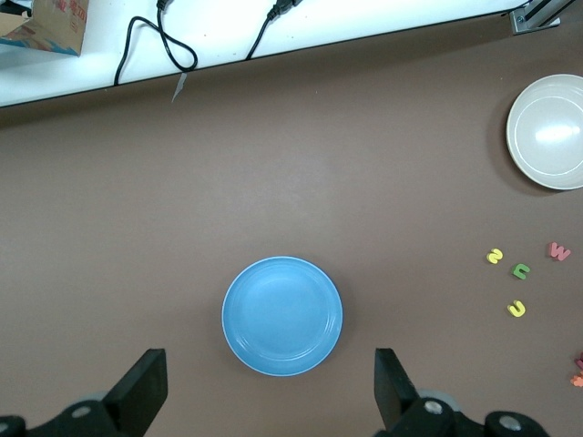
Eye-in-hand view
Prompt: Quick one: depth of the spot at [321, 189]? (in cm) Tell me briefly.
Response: Its depth is about 60.8 centimeters.

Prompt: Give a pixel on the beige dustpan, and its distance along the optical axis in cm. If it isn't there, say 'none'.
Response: none

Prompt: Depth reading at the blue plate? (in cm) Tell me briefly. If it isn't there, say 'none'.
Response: 59.8 centimeters.

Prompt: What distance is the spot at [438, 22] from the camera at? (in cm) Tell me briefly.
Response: About 61.6 centimeters.

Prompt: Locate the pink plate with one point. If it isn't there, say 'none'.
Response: none

